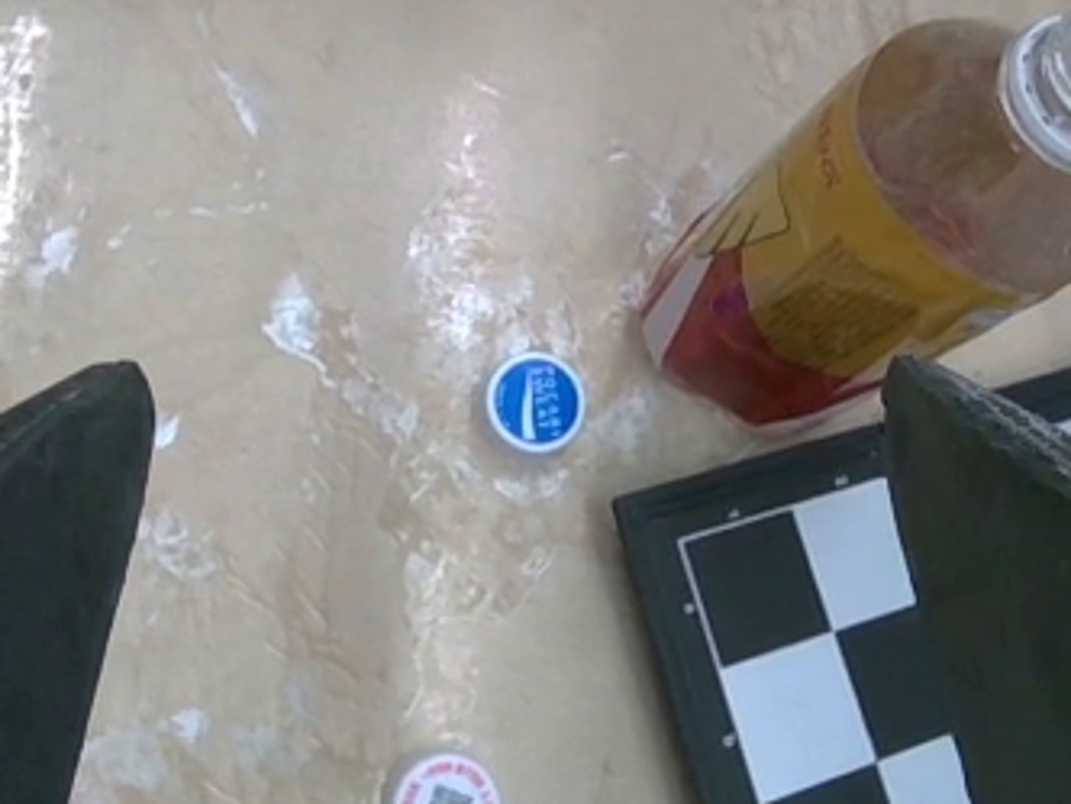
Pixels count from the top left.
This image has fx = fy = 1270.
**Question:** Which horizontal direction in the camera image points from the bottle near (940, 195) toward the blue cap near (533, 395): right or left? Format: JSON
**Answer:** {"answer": "left"}

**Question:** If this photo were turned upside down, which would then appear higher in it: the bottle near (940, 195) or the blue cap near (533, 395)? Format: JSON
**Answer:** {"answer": "the blue cap"}

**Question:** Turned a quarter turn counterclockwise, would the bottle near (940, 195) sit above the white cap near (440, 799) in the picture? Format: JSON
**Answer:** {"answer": "yes"}

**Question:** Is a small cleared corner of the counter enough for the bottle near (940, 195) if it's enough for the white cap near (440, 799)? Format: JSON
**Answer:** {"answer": "no"}

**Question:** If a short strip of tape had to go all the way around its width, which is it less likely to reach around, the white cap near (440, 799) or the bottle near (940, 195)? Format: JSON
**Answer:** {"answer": "the bottle"}

